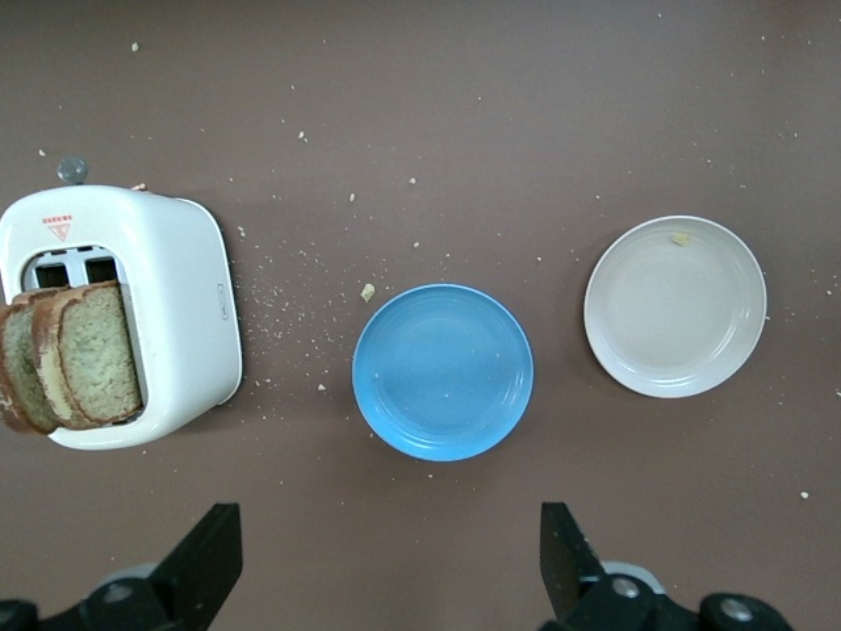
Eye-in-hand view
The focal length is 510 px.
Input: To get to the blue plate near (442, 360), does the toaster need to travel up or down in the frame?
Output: Down.
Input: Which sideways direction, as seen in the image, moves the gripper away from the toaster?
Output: Right.
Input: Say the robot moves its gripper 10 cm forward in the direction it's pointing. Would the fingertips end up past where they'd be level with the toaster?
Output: Nope.
